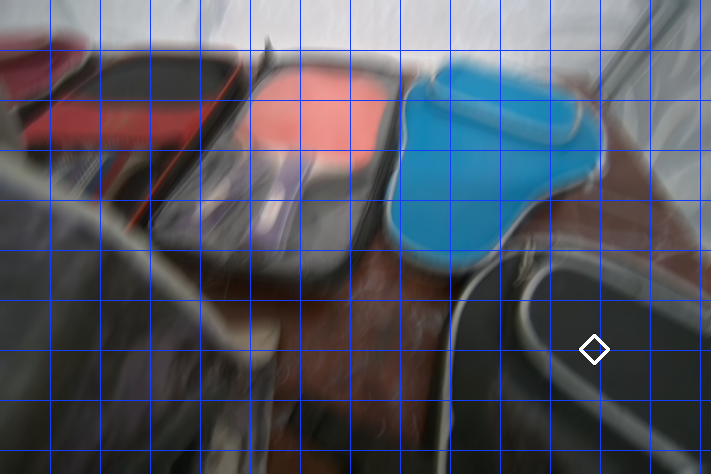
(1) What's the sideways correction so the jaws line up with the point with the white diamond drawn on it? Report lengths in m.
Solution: 0.129 m to the right
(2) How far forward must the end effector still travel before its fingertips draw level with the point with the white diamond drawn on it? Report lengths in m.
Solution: roughly 0.040 m
